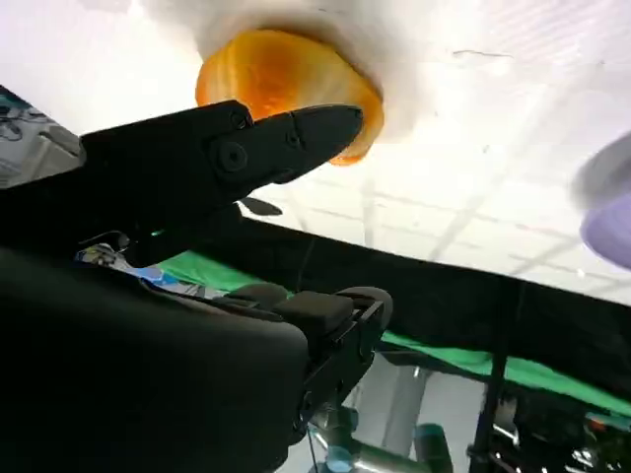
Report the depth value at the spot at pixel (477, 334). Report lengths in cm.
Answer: 77.8 centimetres
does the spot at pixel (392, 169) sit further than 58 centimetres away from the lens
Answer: no
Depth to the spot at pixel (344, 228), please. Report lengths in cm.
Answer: 48.4 centimetres
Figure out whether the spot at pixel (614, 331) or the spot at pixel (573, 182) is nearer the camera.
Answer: the spot at pixel (573, 182)
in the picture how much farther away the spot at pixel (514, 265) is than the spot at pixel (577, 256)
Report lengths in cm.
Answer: 8.1 centimetres
